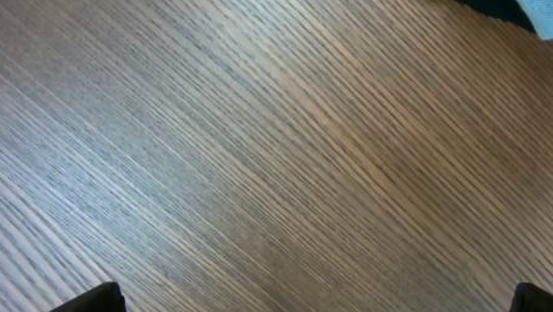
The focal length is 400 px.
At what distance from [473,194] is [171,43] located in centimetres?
15.2

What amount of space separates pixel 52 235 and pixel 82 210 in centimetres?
2.2

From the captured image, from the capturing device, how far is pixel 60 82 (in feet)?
0.65

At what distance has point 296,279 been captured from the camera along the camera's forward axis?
0.19 metres

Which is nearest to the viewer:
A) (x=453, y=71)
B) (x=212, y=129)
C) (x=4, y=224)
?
(x=453, y=71)

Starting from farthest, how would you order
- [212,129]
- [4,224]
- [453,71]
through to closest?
1. [4,224]
2. [212,129]
3. [453,71]

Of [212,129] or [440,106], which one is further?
[212,129]

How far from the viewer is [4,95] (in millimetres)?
205

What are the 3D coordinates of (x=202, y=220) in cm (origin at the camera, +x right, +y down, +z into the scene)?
(-3.4, 3.1, 19.5)

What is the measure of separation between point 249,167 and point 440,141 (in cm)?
8.7

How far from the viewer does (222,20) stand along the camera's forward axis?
18.0 centimetres

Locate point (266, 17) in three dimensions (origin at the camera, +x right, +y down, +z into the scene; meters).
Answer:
(-0.004, -0.060, 0.177)

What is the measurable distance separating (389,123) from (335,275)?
76 millimetres

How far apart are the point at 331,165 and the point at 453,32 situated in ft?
0.25

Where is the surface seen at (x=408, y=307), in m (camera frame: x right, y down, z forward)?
(0.063, 0.072, 0.181)

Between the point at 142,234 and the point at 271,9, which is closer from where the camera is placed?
the point at 271,9

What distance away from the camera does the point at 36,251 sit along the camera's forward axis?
0.21m

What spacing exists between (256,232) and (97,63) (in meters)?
0.11

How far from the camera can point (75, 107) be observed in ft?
0.65

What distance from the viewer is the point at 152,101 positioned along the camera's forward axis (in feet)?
0.63

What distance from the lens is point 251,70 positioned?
0.18 m

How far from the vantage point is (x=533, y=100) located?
15.9cm

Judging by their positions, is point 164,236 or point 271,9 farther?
point 164,236
